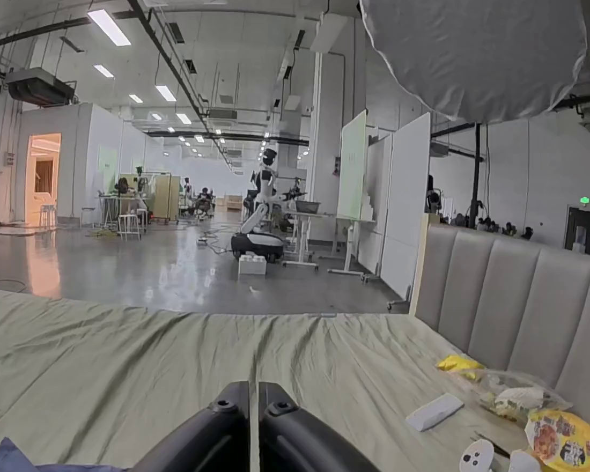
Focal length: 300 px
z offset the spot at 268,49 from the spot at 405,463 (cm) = 596
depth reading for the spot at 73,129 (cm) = 554
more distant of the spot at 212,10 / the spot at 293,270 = spot at 212,10
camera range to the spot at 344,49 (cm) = 575
